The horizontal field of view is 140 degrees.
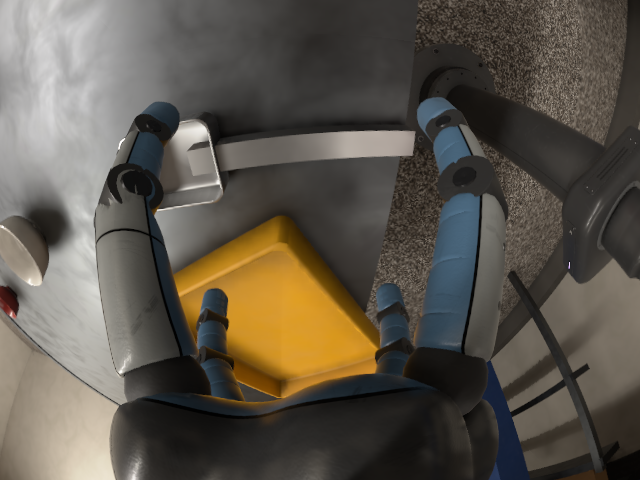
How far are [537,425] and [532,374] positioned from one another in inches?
24.10

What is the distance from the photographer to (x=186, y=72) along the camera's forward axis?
13.2cm

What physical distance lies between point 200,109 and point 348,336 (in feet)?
1.013

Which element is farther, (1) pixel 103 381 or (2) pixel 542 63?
(2) pixel 542 63

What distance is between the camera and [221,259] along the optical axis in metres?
0.205

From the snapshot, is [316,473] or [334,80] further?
[334,80]

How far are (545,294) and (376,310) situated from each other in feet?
5.290

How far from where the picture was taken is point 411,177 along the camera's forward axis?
3.732 ft

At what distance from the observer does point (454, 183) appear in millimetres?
63

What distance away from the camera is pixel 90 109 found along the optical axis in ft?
0.426

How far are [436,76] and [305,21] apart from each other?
0.896 meters

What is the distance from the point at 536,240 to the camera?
58.70 inches

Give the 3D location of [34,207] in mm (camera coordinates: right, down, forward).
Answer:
(-328, -37, 169)

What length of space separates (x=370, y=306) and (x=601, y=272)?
79.27 inches

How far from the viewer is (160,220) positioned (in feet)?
0.667

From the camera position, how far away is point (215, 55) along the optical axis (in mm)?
128

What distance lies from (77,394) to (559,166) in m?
5.631

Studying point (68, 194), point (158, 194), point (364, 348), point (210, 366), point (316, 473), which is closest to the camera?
point (316, 473)

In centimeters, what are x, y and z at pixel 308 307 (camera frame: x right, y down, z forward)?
(-1.3, 7.5, 28.4)

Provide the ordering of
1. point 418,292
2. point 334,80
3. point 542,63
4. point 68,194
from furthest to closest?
point 418,292 → point 542,63 → point 68,194 → point 334,80

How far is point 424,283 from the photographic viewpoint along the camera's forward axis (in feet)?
5.390

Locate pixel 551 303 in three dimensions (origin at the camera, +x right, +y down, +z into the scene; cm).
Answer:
(225.3, 61.8, 179.4)

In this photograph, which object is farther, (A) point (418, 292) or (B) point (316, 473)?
(A) point (418, 292)
